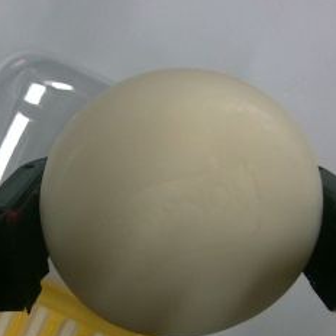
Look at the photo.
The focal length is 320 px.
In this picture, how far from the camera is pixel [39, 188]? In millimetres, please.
80 millimetres

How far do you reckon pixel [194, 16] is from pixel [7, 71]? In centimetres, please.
10.2 centimetres

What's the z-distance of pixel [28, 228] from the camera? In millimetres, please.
73 millimetres

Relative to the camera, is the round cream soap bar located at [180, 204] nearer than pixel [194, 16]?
yep

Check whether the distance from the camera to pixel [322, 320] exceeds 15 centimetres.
yep

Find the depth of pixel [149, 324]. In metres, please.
0.077 metres

